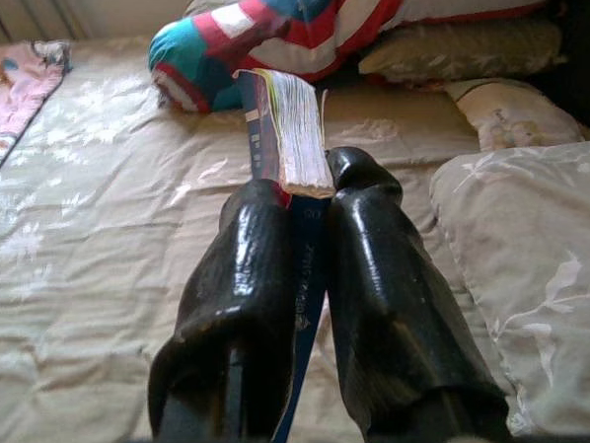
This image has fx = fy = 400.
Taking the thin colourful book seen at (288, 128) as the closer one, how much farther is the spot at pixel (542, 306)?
11.1 inches
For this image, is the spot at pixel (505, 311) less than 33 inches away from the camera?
Yes
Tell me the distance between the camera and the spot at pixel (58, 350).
18.9 inches
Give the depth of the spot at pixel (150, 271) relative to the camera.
22.5 inches
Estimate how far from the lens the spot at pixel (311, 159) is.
3.6 inches
